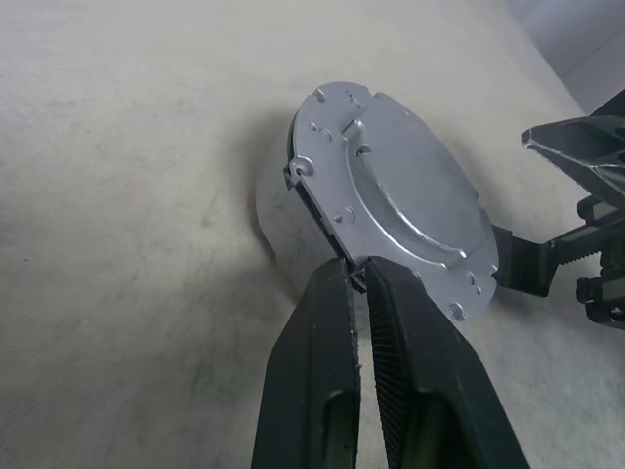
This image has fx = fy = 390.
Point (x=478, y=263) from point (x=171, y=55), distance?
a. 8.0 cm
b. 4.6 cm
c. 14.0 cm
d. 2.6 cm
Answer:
c.
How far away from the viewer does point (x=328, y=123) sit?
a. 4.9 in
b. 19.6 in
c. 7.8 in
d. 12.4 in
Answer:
a.
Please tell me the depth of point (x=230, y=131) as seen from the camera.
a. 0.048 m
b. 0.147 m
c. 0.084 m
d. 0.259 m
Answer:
b.
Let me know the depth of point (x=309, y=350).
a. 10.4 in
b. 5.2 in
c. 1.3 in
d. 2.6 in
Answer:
d.
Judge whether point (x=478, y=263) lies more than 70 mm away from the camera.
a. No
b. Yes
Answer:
b.
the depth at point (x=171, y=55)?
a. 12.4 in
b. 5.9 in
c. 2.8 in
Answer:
b.
